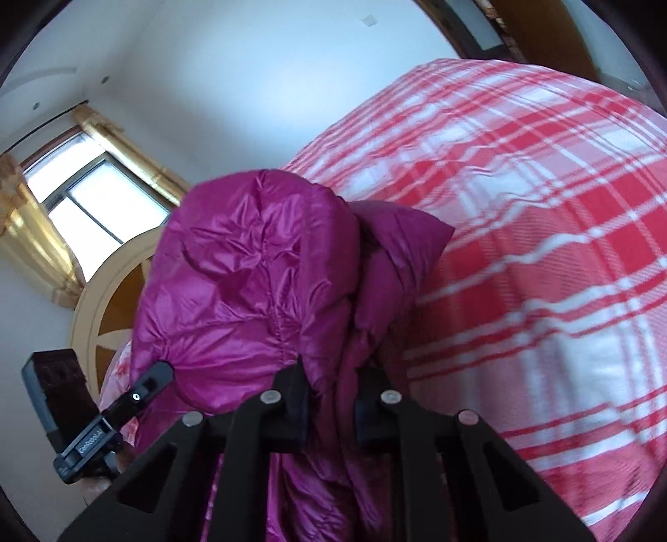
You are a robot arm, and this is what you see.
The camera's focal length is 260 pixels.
Measured in 3D, the distance from the spot at pixel [313, 156] to the spot at pixel [164, 93] is 214 centimetres.
Of the spot at pixel [181, 137] and the spot at pixel [530, 193], the camera is farther from the spot at pixel [181, 137].
Measured from the camera, the farther of the spot at pixel [224, 116] and the spot at pixel [480, 97] is the spot at pixel [224, 116].
The spot at pixel [187, 179] sits 201 centimetres from the camera.
The distance separating the spot at pixel [530, 193] and the spot at pixel [181, 137] is roughly 274 centimetres.
The estimated depth of the spot at pixel [313, 156] from the camera is 81 centimetres.
